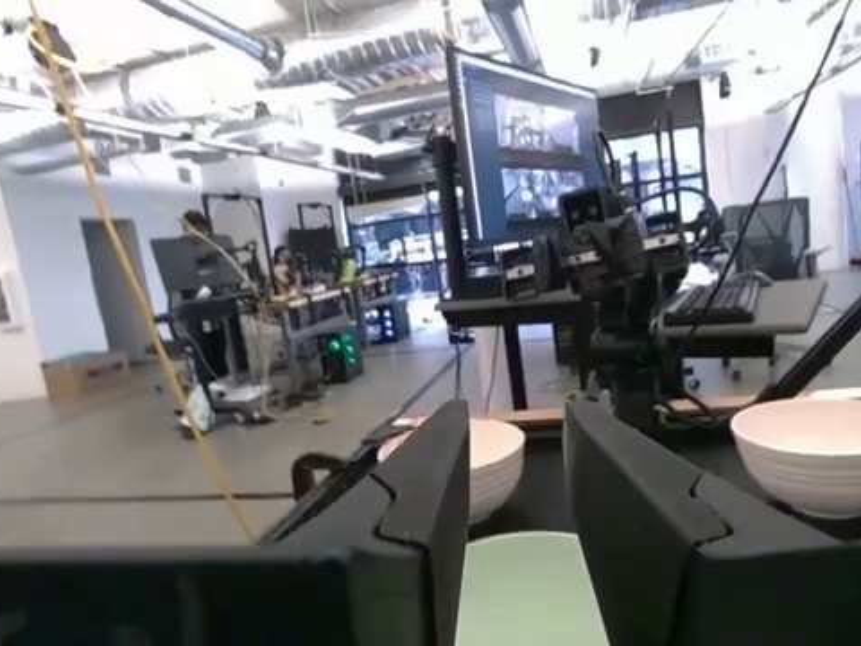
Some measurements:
please estimate depth for the cream bowl near <813, 469>
Answer in mm. No need to be exact. Digits only.
454

From the wrist cam's point of view, where is the mint green ribbed bowl near <526, 585> relative to the gripper's aim, horizontally and vertically? Answer in mm. No need to be exact. Digits only. Use signs: + is right and down.
(29, 235)

In the eye-in-hand camera, how far vertically is the cream bowl near <813, 469> from the gripper's approach line? Answer in mm. No need to be exact. Digits only. Positive means down.
204

Range to the mint green ribbed bowl near <526, 585>? Answer in mm. No need to be exact. Digits only.
382

Which way must you shift to be aligned with the cream bowl near <813, 469>: left or right?
right

